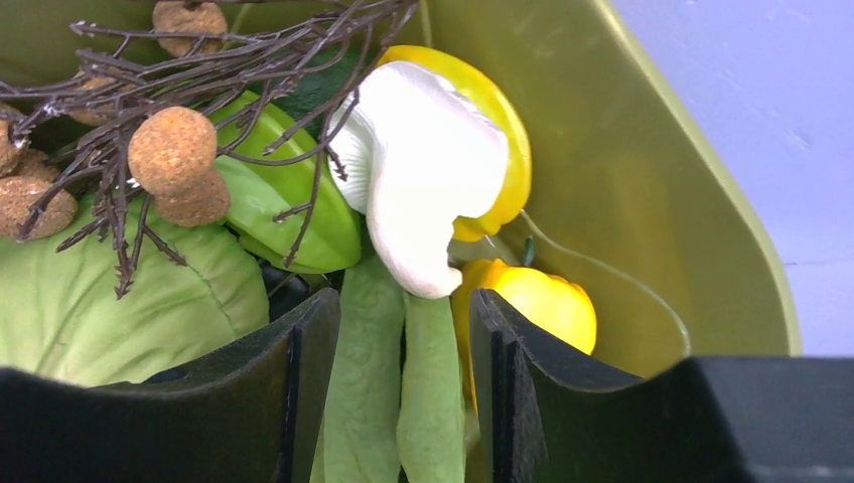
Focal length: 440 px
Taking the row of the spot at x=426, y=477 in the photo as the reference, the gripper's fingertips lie above it.
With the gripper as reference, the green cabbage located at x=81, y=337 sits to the left.
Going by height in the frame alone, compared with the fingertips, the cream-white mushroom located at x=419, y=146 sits higher.
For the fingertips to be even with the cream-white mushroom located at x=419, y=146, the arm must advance 5 cm.
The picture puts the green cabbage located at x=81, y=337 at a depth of 13 cm.
